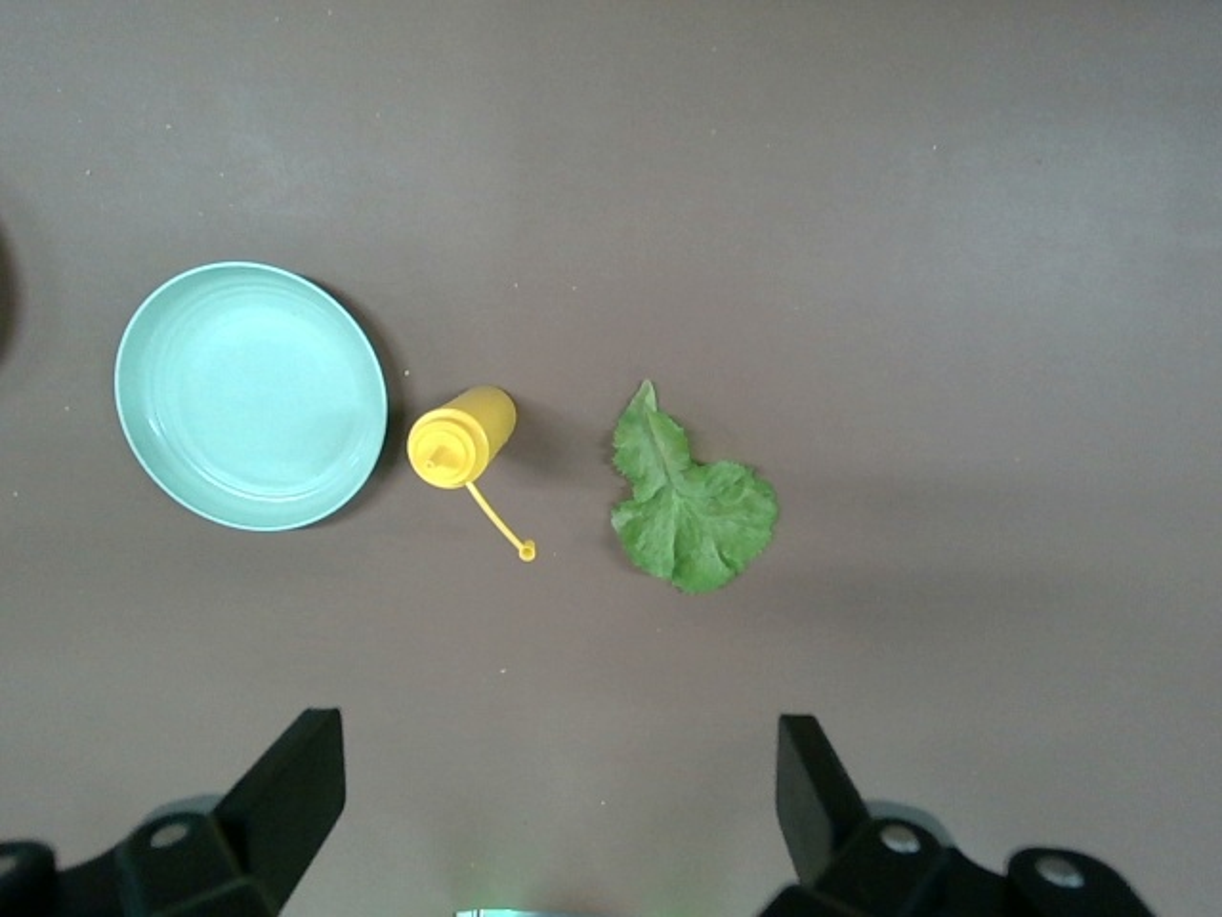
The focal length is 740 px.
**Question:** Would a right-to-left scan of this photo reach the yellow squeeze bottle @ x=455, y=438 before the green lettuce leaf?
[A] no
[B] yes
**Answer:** [A]

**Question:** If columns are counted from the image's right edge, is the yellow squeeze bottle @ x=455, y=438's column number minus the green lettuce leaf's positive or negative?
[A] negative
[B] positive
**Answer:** [B]

